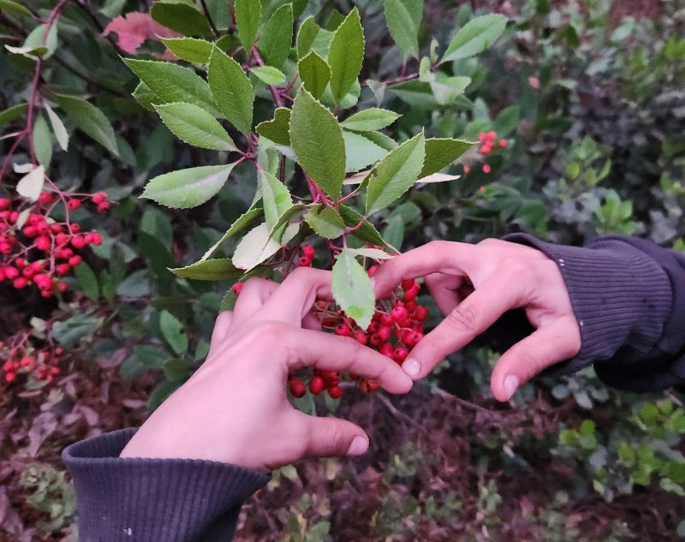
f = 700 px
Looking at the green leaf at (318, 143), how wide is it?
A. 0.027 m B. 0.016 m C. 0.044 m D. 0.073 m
A. 0.027 m

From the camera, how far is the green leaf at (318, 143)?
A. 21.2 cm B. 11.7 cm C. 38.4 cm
C. 38.4 cm

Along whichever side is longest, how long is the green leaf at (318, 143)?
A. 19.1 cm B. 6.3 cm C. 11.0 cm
B. 6.3 cm

